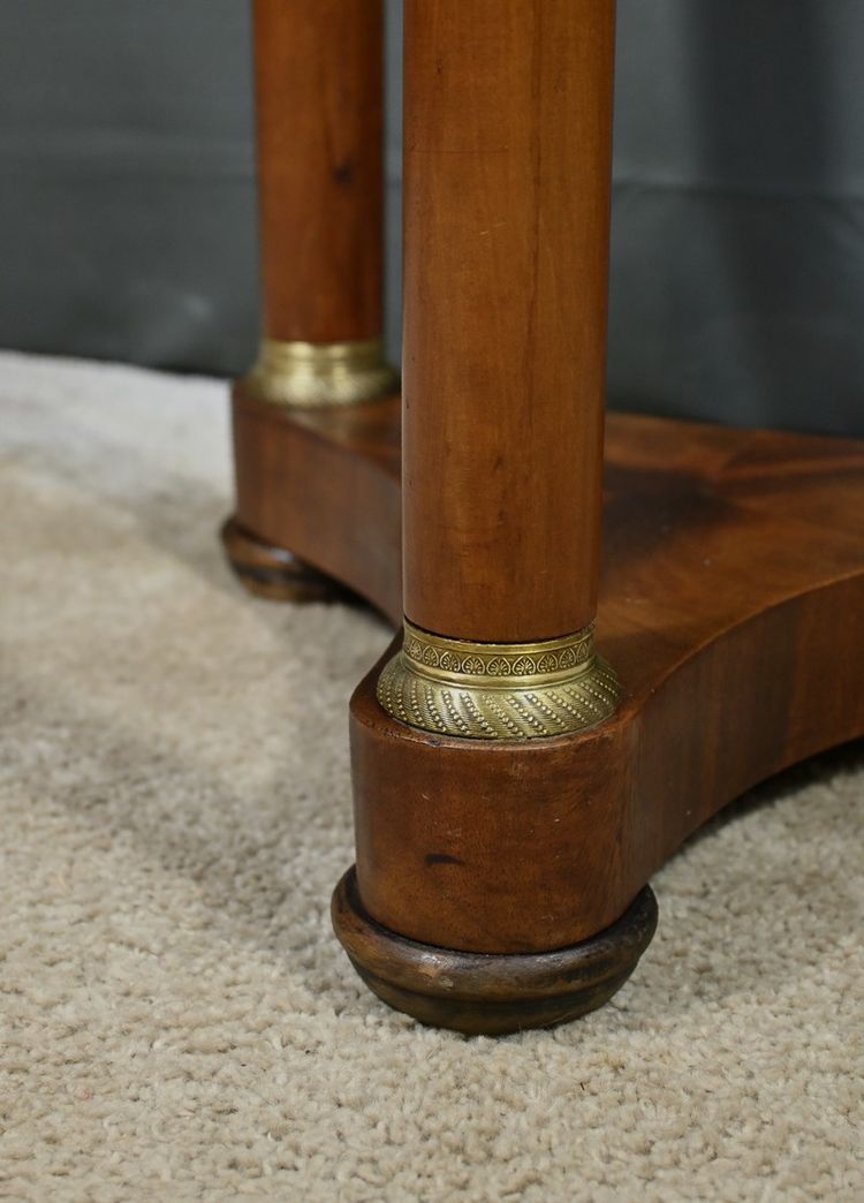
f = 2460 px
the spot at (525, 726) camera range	71.6 centimeters
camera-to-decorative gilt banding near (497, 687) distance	72.0 centimeters
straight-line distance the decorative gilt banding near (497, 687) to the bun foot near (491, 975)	8.5 centimeters
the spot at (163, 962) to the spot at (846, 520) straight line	31.5 centimeters
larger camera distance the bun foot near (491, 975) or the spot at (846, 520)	the spot at (846, 520)
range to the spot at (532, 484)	70.1 centimeters
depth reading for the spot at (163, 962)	77.2 centimeters
